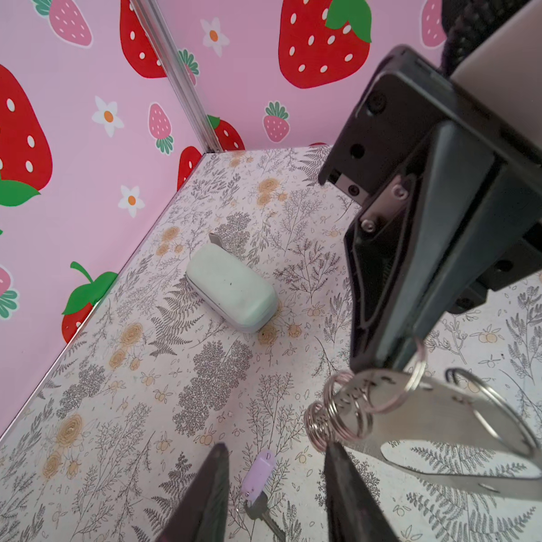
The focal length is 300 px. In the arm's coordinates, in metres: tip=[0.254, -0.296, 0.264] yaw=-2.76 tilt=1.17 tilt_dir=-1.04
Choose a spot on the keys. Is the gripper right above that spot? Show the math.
Keys: at (259, 474)
Where the gripper would land: (366, 517)
Error right in the picture ≈ -0.107 m
Error up in the picture ≈ 0.039 m
Picture right, in the arm's axes = (cos(yaw), sin(yaw)) = (cos(-2.76), sin(-2.76)) = (-0.928, -0.372)
Picture up, in the arm's axes = (-sin(yaw), cos(yaw)) = (0.372, -0.928)
Move = error right * picture right + error up * picture up = -0.107 * (-0.928, -0.372) + 0.039 * (0.372, -0.928) = (0.114, 0.004) m
Goal = tip + move = (0.254, -0.296) + (0.114, 0.004) = (0.368, -0.292) m
Length of the move = sqrt(0.114^2 + 0.004^2) = 0.114 m
Lined up (within 0.02 m)? 0.114 >= 0.02, so no
